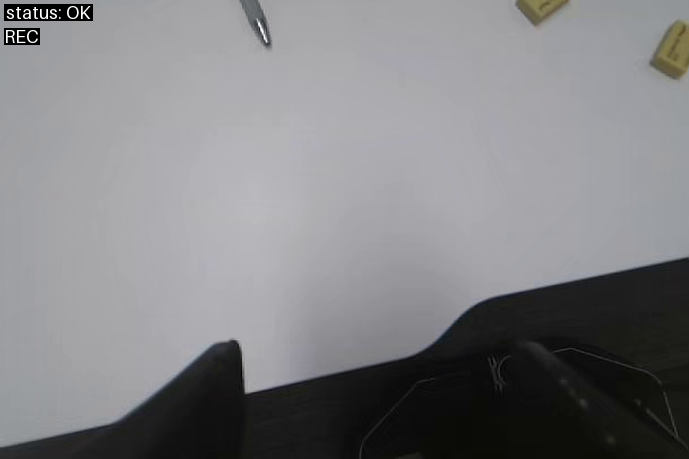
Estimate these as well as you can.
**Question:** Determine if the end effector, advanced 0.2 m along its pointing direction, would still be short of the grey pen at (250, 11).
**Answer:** Yep

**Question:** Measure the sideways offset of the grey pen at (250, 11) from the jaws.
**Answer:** Left by 0.076 m

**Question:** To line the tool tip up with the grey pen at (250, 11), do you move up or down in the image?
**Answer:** Up

